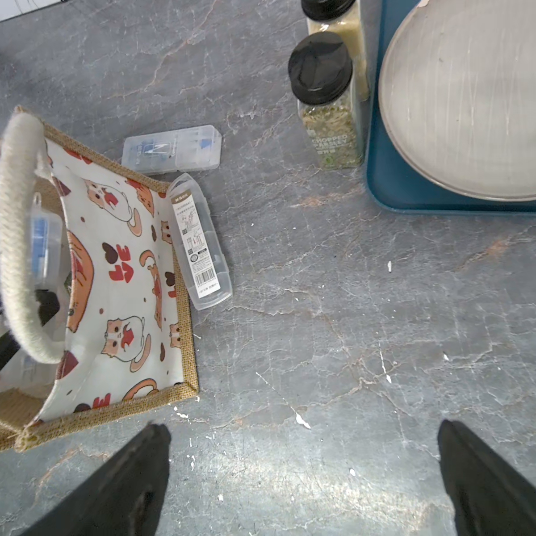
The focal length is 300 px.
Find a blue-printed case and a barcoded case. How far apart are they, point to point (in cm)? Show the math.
Blue-printed case: pixel (171, 150), depth ~ 33.6 cm
Barcoded case: pixel (200, 242), depth ~ 31.1 cm
Difference in the image plane ~ 10.6 cm
Depth difference = 33.6 - 31.1 = 2.5 cm
Total distance = sqrt(difference in the image plane**2 + depth difference**2) = sqrt(10.6**2 + 2.5**2) = 10.9 cm
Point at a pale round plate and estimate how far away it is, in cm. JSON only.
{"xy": [528, 92], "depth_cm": 24.5}
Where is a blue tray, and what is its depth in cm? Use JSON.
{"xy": [535, 206], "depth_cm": 23.9}
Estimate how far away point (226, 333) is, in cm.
30.3
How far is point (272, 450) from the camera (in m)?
0.272
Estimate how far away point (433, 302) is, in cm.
25.3
